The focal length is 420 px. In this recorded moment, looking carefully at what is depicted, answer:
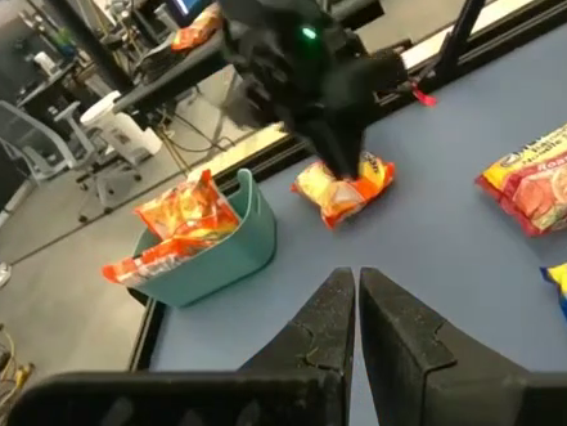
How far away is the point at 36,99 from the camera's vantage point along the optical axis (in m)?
3.83

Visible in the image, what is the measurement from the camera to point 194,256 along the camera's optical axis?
508 millimetres

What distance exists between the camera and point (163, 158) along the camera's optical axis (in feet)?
12.46

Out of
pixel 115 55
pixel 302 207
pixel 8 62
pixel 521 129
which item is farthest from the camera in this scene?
pixel 8 62

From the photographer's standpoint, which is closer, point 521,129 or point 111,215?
point 521,129

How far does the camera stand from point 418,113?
0.58 m

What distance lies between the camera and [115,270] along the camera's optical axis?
526mm

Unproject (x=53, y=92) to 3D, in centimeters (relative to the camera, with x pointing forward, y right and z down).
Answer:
(394.0, -207.9, -109.8)

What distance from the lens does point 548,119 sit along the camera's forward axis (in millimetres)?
437

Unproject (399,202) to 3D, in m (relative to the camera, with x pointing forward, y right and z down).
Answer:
(0.485, 0.138, -0.012)

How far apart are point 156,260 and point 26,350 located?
2821mm

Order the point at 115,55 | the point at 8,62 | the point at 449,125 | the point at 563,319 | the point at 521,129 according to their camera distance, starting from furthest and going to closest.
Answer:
the point at 8,62, the point at 115,55, the point at 449,125, the point at 521,129, the point at 563,319

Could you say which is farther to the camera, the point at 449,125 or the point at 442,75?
the point at 442,75

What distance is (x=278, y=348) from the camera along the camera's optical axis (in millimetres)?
65

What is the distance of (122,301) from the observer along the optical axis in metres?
2.51

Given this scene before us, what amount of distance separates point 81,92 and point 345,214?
4271 millimetres

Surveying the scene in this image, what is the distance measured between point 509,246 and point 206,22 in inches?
37.45

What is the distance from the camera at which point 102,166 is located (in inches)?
166.13

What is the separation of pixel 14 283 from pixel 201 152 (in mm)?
1992

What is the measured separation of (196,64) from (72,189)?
4200 mm

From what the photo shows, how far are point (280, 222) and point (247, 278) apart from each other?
0.10m

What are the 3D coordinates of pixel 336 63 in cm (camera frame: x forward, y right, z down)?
(30.8, 4.0, -11.1)

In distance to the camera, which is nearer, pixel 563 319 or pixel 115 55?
pixel 563 319
